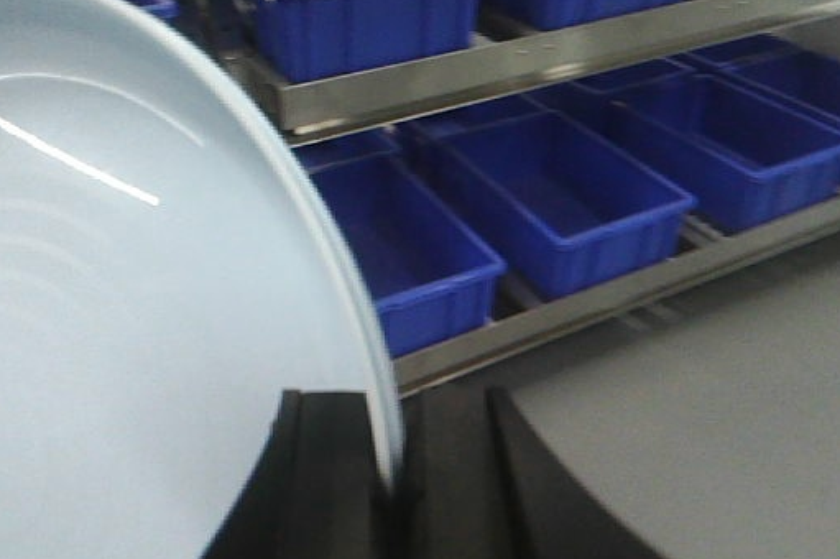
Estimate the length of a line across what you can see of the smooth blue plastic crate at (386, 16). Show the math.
True size ≈ 34.8 cm
Edge pixels: (255, 23), (475, 12)
Size in pixels = √((475 - 255)² + (23 - 12)²) = 220 px
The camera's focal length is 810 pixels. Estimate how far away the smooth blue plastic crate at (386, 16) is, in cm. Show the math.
Depth = focal length × true size / size in pixels = 810 × 34.8 / 220 = 128.1 cm
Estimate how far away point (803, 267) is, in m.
2.226
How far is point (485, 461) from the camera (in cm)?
9.8
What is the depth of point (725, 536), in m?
1.403
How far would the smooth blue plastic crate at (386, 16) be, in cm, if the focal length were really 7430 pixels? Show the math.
Depth = focal length × true size / size in pixels = 7430 × 34.8 / 220 = 1175.3 cm
